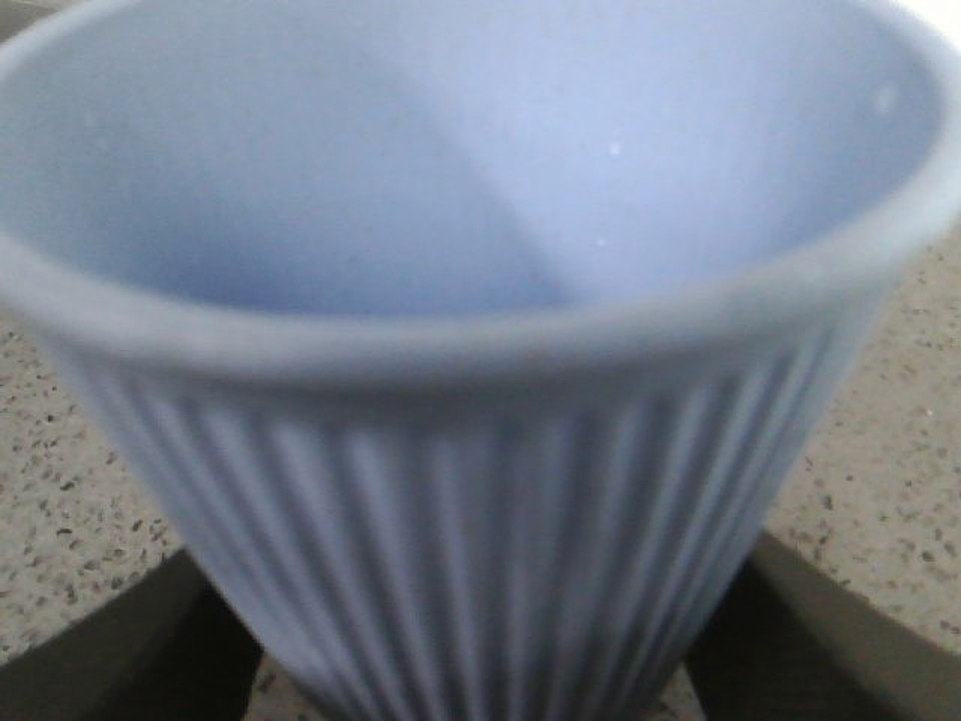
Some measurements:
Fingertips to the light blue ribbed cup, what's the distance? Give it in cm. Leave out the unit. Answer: 3.9
